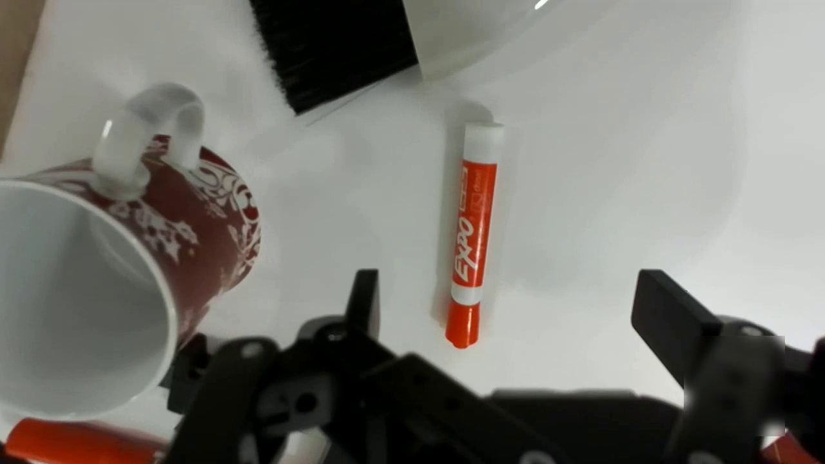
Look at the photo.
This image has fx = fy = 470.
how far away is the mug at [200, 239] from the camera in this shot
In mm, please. approximately 187 mm
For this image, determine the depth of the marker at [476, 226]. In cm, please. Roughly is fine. approximately 23 cm
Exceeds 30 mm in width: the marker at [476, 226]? nope
